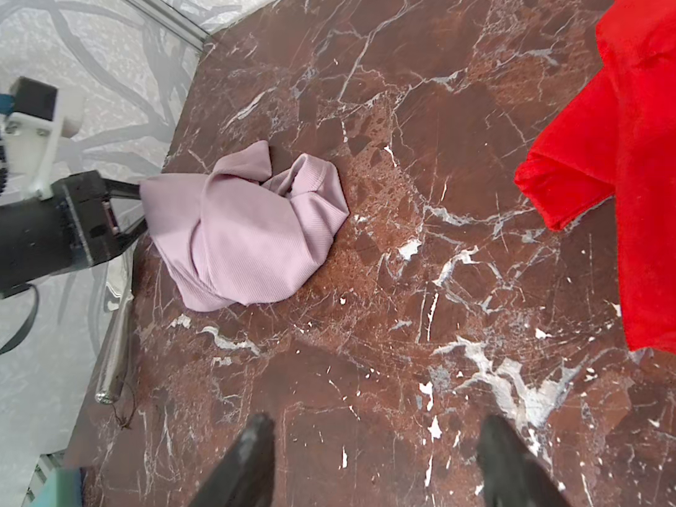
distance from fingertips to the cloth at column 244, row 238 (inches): 13
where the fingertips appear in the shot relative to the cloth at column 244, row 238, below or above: below
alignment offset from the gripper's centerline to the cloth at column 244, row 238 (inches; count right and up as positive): (-5, -5)
